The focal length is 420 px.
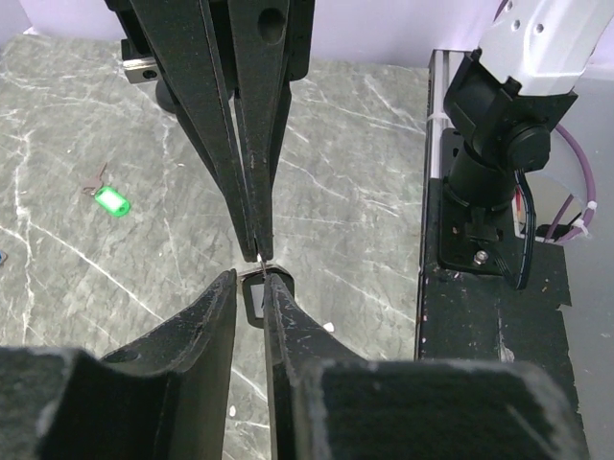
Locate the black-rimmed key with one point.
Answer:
(257, 299)

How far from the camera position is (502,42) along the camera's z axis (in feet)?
1.053

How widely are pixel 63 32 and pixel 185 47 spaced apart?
0.778m

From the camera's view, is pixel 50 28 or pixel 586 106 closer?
pixel 586 106

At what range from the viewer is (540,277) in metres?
0.396

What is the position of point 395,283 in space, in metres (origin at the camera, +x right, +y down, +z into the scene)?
(0.081, 0.049, 0.394)

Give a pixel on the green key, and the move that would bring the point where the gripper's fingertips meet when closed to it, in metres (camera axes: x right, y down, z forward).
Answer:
(110, 200), offset (-0.198, -0.051, 0.295)

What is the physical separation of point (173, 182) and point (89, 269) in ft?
0.443

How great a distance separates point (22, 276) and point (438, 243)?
1.353 ft

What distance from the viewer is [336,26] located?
633mm

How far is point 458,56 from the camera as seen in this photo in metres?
0.630

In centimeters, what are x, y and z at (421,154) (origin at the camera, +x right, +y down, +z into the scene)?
(13.3, -8.9, 50.3)

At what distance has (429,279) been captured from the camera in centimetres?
39.6

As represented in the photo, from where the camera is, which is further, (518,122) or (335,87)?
(335,87)

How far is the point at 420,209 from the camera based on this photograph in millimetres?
449

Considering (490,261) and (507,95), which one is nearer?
(507,95)

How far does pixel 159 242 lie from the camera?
41.4cm

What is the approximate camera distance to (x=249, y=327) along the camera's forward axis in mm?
361

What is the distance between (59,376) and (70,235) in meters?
0.452
